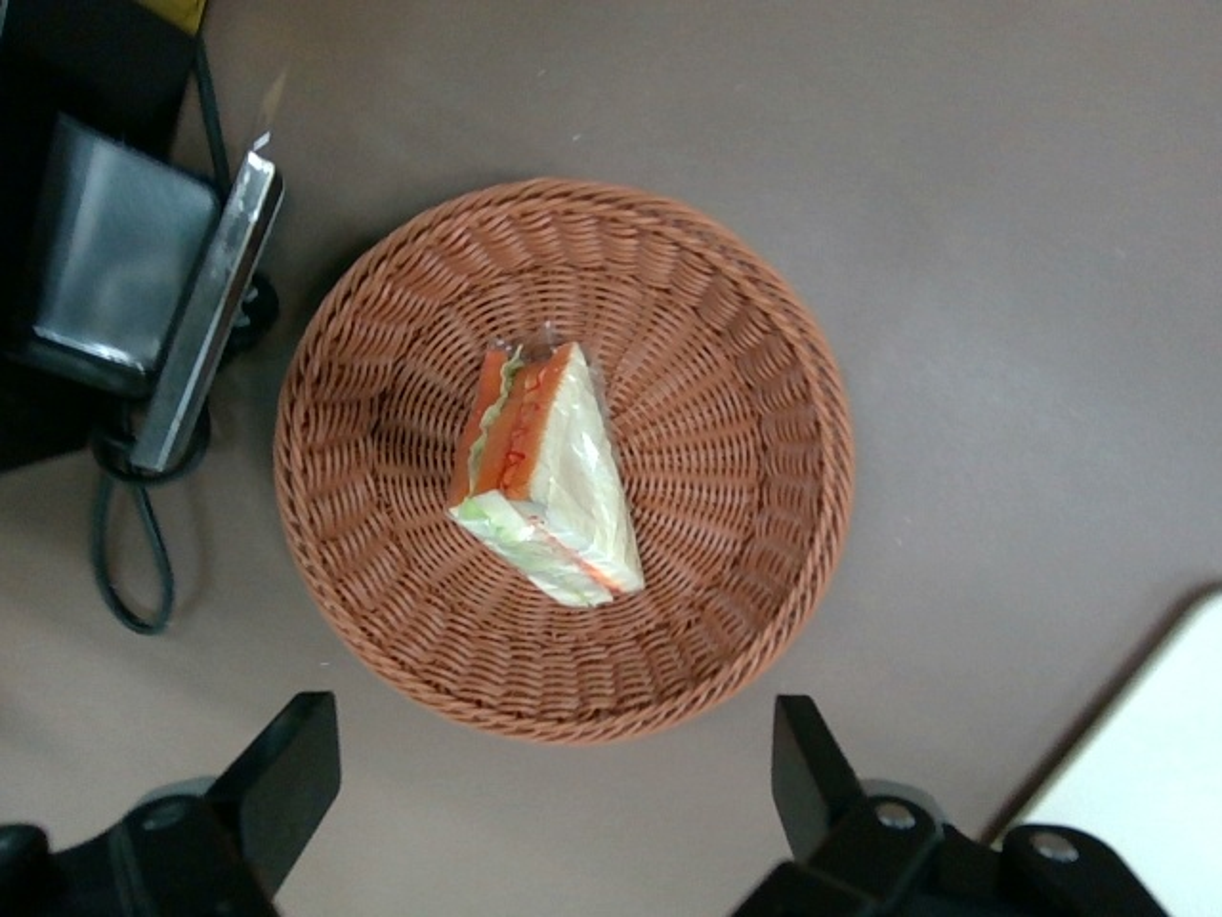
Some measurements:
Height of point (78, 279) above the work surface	3 inches
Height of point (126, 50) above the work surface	2 inches
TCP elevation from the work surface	11 inches
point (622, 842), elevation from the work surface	0 inches
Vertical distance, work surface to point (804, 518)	2 inches
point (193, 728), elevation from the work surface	0 inches
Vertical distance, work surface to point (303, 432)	2 inches
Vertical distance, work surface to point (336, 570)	2 inches
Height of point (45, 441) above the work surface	2 inches
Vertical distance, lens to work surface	16 inches
